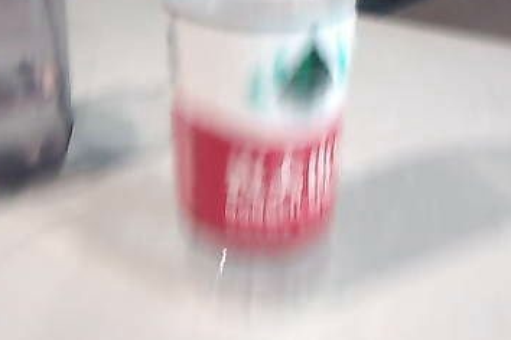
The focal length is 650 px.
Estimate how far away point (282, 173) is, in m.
0.210
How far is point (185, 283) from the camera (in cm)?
27.4
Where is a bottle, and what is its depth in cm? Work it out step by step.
Location: (260, 84)
Edge pixels: (169, 22), (355, 22)
Apparent span = 355 - 169 = 186 px
True span: about 5.7 cm
Distance = focal length * true span / apparent span = 650 * 5.7 / 186 = 19.9 cm
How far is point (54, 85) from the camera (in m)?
0.311
